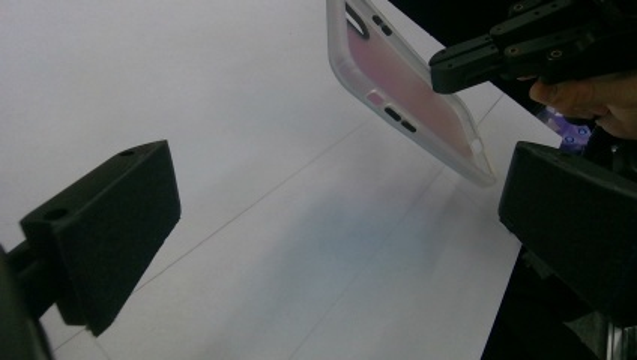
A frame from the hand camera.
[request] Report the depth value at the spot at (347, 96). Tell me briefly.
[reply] Close to 0.357 m.
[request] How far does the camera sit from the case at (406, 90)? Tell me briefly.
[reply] About 0.183 m.
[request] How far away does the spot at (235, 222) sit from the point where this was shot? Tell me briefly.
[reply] It's 0.233 m away.
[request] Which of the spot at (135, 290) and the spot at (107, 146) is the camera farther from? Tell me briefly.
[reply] That's the spot at (107, 146).
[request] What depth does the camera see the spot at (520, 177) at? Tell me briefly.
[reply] Its depth is about 0.082 m.
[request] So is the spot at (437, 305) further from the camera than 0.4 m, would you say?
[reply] no
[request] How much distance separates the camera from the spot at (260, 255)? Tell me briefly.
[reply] Estimated at 0.227 m.
